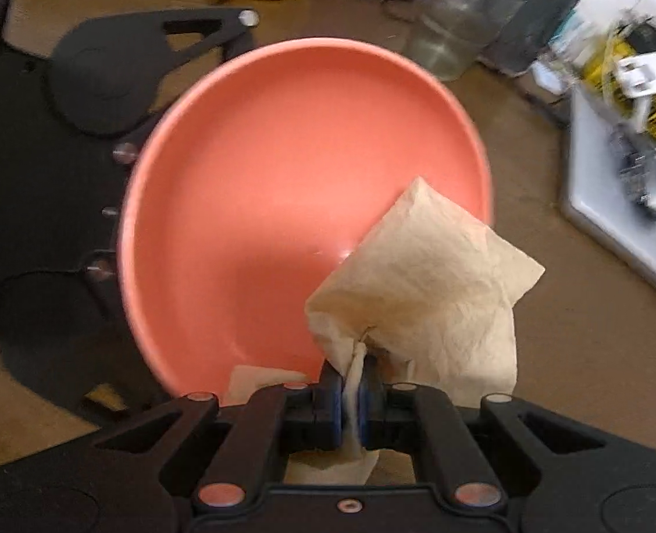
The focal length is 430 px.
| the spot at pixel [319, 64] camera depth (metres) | 0.143 |
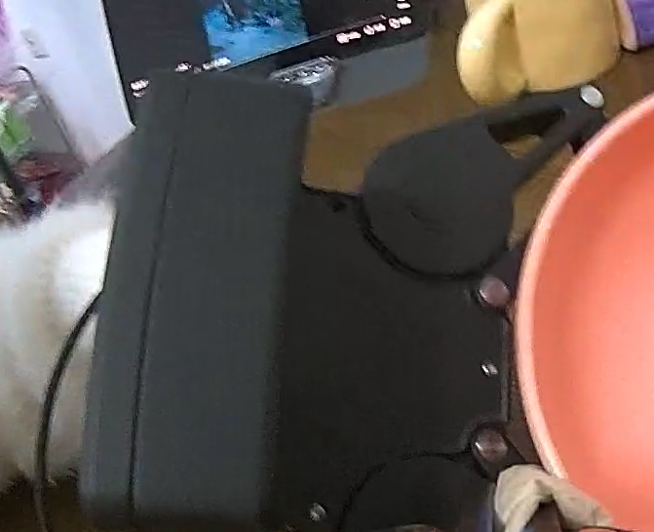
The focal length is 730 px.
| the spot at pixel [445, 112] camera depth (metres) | 0.483 |
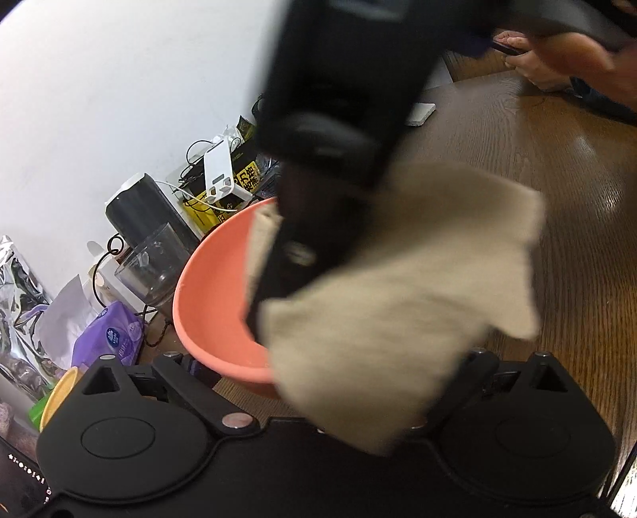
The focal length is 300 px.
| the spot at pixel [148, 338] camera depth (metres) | 0.339 |
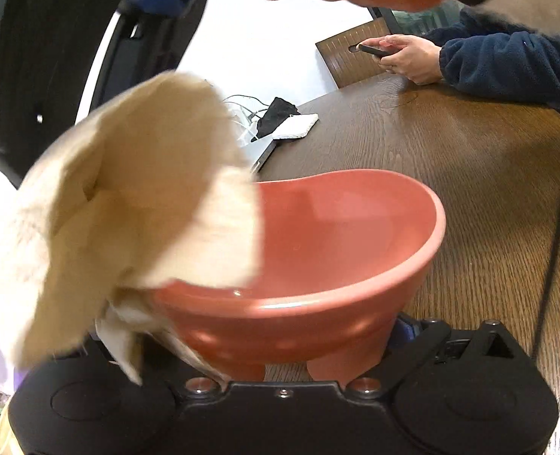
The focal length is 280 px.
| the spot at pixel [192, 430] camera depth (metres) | 0.044 |
